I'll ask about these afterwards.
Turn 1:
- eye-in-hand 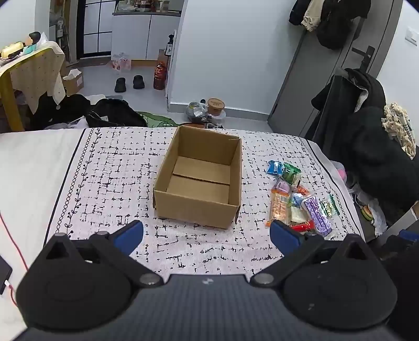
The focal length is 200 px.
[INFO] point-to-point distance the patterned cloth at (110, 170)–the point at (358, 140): 764 mm
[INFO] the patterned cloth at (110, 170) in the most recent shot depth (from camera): 452 mm
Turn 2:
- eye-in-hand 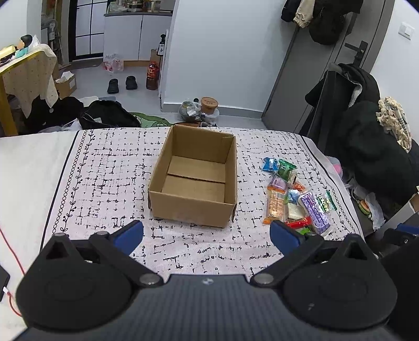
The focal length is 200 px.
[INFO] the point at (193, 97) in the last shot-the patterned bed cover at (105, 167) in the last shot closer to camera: The patterned bed cover at (105, 167) in the last shot
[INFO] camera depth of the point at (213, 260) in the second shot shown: 321 mm
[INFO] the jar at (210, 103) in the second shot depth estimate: 1418 mm
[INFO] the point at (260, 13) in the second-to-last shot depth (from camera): 991 mm
